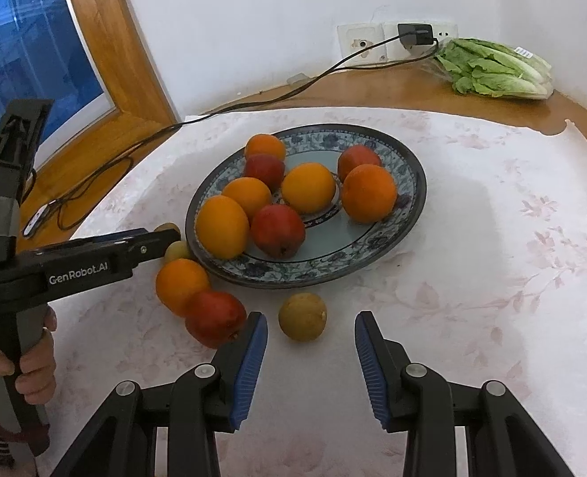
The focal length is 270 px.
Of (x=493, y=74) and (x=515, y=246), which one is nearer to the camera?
(x=515, y=246)

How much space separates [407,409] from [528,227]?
0.520 feet

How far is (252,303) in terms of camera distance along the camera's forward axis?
157 mm

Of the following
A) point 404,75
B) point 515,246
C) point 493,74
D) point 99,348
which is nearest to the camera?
point 515,246

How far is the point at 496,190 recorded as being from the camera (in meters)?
0.164

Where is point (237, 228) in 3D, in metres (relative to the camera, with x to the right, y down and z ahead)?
(-0.033, -0.006, 0.161)

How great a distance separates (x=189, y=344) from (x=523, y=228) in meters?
0.229

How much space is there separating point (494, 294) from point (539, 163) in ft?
0.550

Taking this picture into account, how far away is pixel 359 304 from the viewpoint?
141mm

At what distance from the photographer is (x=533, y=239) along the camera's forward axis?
128 millimetres

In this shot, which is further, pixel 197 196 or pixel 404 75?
pixel 404 75

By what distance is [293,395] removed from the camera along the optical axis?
117 millimetres

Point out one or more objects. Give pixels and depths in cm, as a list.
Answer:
- plate (414, 199): 15.9 cm
- bench (535, 261): 11.9 cm

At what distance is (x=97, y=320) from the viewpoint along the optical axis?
17.9 centimetres

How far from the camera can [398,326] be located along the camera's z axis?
12.6cm

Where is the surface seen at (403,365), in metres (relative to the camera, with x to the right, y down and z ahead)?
(0.035, 0.040, 0.075)

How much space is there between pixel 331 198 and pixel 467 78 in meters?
0.339

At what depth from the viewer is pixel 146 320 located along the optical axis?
168 mm
